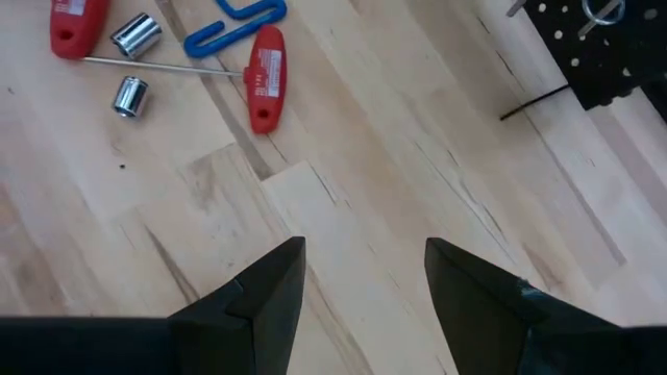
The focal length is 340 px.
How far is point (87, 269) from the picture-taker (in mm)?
178

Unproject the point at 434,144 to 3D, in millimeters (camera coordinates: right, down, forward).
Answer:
(73, -33, 249)

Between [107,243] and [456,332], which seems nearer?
[456,332]

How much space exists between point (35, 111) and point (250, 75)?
12.3cm

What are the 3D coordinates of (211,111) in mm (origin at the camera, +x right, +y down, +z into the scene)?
(-79, -49, 215)

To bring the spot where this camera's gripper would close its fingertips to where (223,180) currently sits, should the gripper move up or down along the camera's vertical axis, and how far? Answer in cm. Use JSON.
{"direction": "up", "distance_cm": 2.4}

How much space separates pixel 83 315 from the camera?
0.586 feet

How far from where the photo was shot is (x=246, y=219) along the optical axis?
0.204m

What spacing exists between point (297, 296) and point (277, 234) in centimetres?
11.8

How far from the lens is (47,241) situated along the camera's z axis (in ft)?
0.580

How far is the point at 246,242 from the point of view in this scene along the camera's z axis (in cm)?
20.1

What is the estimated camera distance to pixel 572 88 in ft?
0.894

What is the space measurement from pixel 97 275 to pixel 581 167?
35.3 centimetres

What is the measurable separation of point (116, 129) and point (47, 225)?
6.3cm

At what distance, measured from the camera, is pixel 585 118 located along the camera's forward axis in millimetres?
294

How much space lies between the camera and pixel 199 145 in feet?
0.682

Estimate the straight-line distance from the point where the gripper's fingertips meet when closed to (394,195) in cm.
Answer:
12.6

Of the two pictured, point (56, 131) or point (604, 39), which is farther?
point (604, 39)

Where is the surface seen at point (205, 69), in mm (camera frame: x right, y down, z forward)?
(-84, -78, 219)

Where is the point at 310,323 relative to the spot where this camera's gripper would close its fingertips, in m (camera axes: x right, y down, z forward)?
(-0.025, 0.061, 0.089)

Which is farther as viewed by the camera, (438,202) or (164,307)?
(438,202)

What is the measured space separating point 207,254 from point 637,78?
31.2cm

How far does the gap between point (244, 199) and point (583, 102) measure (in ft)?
0.907

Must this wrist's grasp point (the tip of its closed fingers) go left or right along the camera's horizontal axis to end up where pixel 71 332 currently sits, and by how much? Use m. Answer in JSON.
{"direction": "left", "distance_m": 0.038}

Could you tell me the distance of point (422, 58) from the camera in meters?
0.265

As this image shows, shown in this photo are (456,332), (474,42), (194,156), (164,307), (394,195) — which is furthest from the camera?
(474,42)

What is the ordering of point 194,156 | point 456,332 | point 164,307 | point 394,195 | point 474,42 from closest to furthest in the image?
1. point 456,332
2. point 164,307
3. point 194,156
4. point 394,195
5. point 474,42
